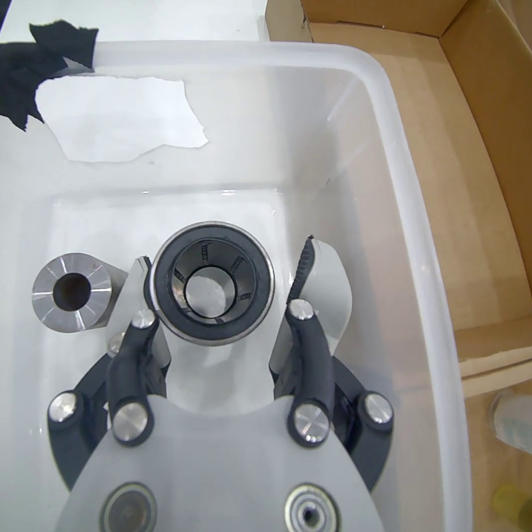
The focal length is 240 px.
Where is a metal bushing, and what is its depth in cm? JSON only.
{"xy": [71, 300], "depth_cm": 11.9}
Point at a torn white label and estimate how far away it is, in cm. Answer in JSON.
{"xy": [120, 120], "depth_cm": 11.5}
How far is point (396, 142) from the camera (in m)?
0.09
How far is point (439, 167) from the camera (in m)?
0.20
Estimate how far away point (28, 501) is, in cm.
12.9
